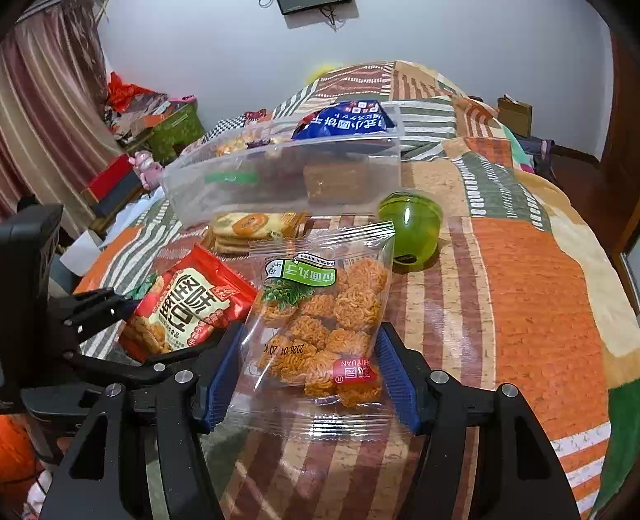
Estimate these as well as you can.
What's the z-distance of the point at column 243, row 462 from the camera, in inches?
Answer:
Approximately 3.6 in.
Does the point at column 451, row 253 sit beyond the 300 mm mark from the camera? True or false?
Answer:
false
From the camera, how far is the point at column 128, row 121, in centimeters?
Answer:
Looks like 125.6 cm.
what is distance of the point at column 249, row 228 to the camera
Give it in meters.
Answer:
Looks like 0.199 m.
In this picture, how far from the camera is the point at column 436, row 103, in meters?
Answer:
Around 0.314 m.
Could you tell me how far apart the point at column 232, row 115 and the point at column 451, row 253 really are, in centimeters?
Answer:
185.0 cm or so.
